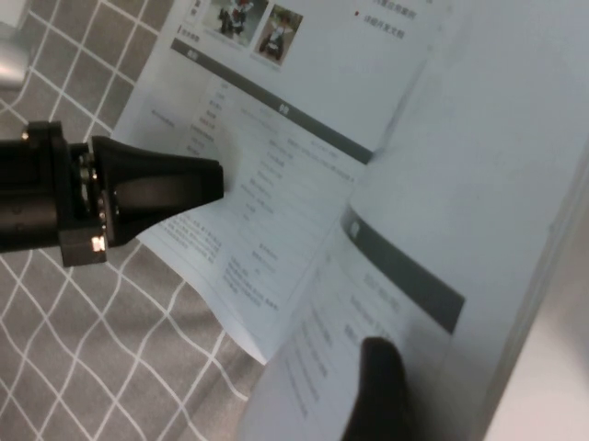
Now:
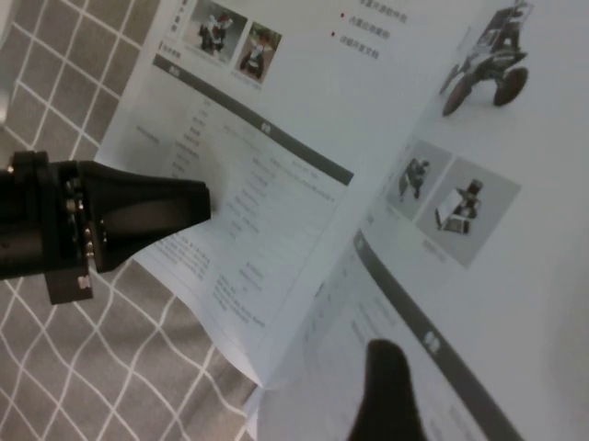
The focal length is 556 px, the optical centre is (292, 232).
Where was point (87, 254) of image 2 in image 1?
[100, 225]
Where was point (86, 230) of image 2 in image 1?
[100, 200]
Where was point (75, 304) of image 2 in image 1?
[80, 290]
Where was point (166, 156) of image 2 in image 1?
[180, 140]
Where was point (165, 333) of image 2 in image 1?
[173, 319]
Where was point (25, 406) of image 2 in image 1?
[24, 398]
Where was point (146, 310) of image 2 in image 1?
[154, 297]
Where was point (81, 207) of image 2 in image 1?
[95, 176]
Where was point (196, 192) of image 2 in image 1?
[209, 169]
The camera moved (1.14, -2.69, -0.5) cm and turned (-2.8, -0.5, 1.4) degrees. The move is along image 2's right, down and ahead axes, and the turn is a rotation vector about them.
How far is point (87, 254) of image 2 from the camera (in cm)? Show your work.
In image 1: (100, 225)
Lens distortion: small
Corrected for the turn = (100, 225) rotated by (2.8, 0.5, -1.4) degrees = (105, 202)
Disparity in y = 202 − 254 = -52 px
Pixels from centre = 202 − 232 = -30 px
Depth = (focal length × move down − pixels from centre × move ahead) / disparity = (556 × (-2.69) − (-30) × (-0.5)) / (-52) = (-1495.64 − 15) / (-52) = -1510.64 / (-52) = 29.1 cm
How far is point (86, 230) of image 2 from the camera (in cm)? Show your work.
In image 1: (100, 200)
Lens distortion: small
Corrected for the turn = (100, 200) rotated by (2.8, 0.5, -1.4) degrees = (104, 177)
Disparity in y = 177 − 230 = -53 px
Pixels from centre = 177 − 232 = -55 px
Depth = (focal length × move down − pixels from centre × move ahead) / disparity = (556 × (-2.69) − (-55) × (-0.5)) / (-53) = (-1495.64 − 27.5) / (-53) = -1523.14 / (-53) = 28.7 cm
